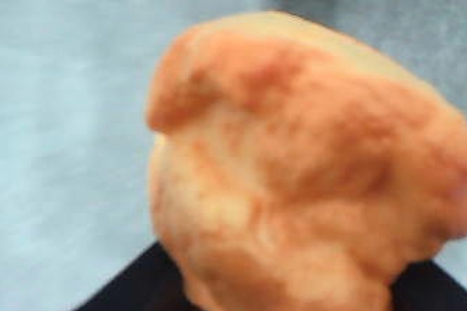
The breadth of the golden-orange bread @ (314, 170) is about 4.3 cm.
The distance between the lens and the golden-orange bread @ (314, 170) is 7.9 cm.
